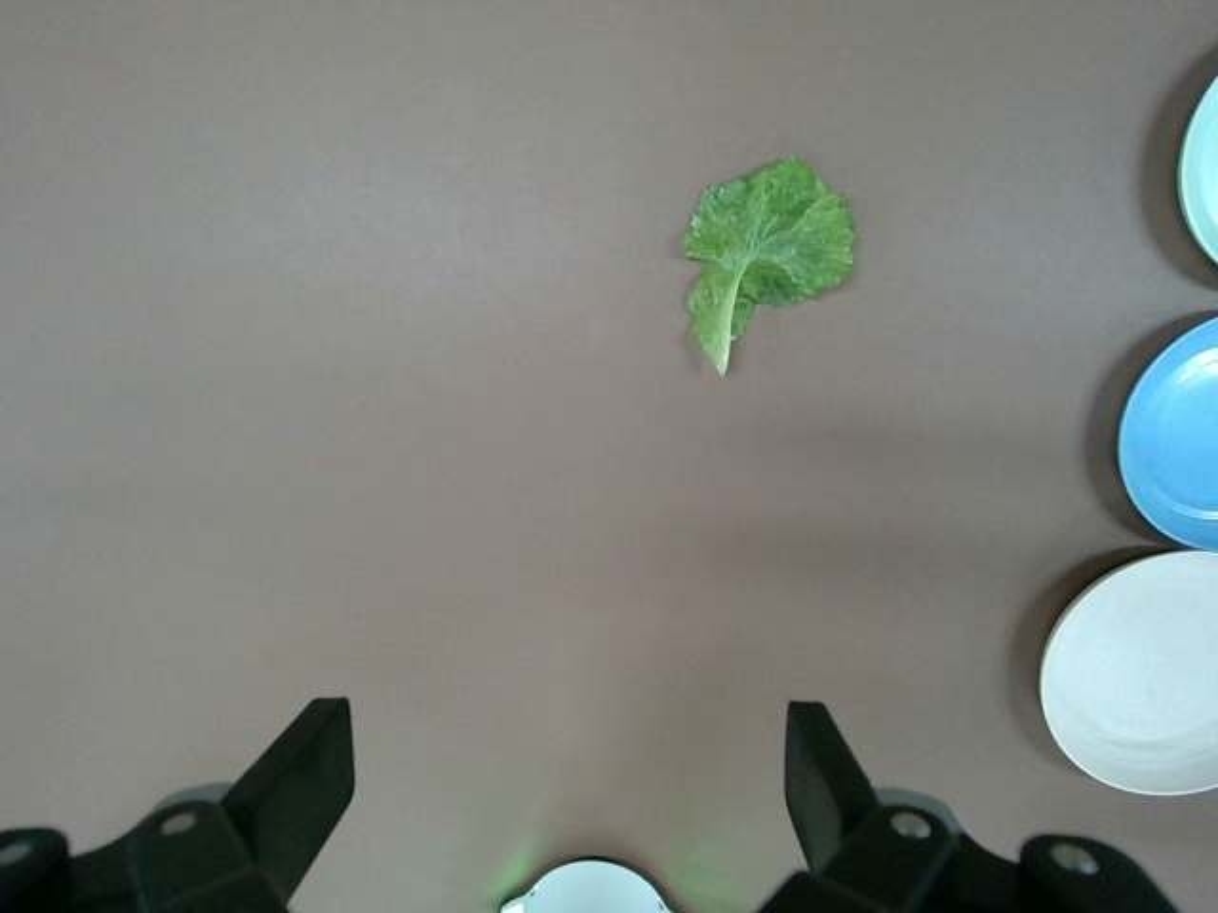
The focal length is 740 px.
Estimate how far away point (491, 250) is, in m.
0.607
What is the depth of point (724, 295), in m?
0.591
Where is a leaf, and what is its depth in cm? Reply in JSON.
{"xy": [771, 233], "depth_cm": 58.0}
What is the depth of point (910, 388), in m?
0.611
